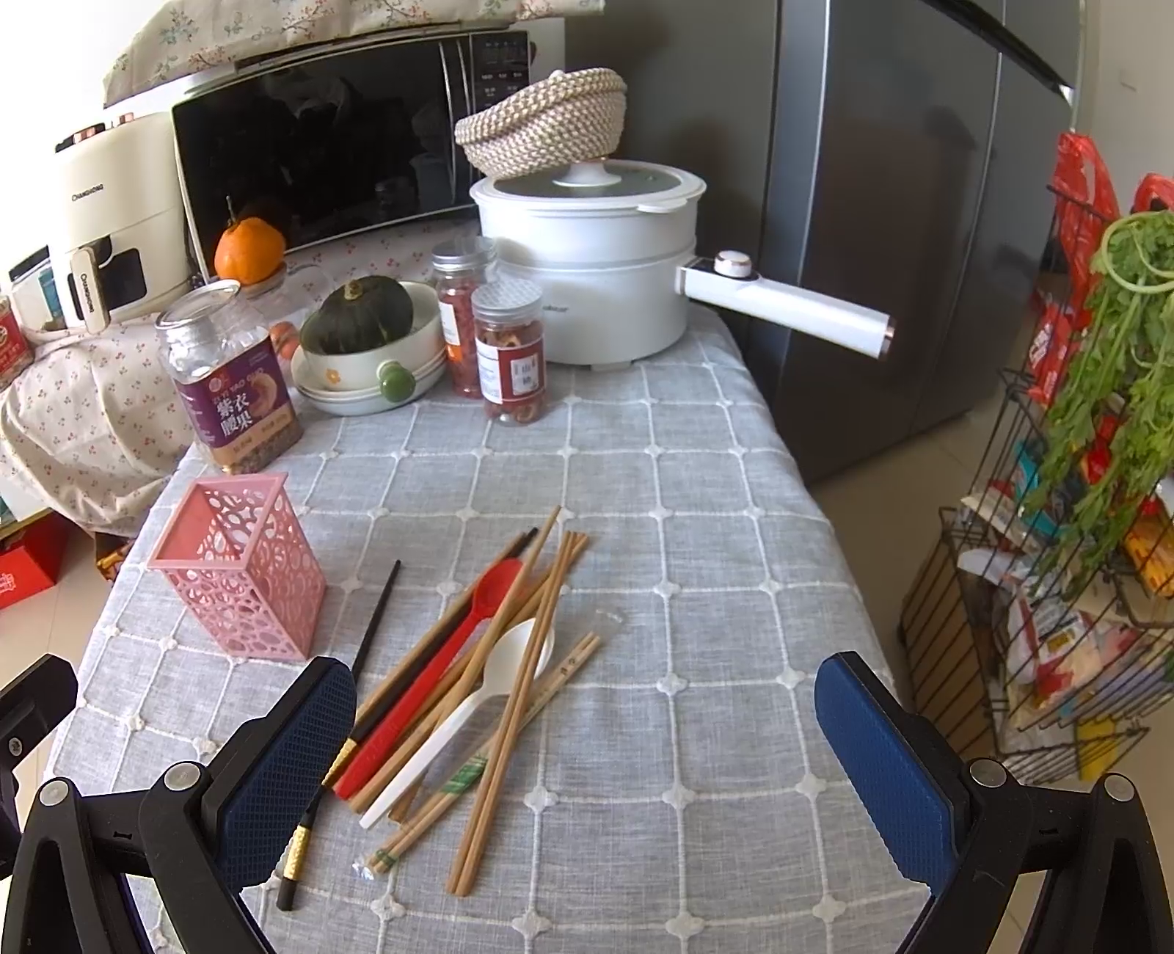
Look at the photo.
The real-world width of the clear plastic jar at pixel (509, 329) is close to 55 millimetres.
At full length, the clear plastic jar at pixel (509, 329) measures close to 130 millimetres.
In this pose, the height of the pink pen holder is 99 millimetres.
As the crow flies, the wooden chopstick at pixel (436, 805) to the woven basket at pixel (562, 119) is 529 millimetres.
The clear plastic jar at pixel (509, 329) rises 119 millimetres from the work surface.
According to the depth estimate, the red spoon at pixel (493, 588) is 344 millimetres from the camera.
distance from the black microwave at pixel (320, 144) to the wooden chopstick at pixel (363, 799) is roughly 665 millimetres
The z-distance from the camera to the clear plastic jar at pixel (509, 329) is 416 millimetres.
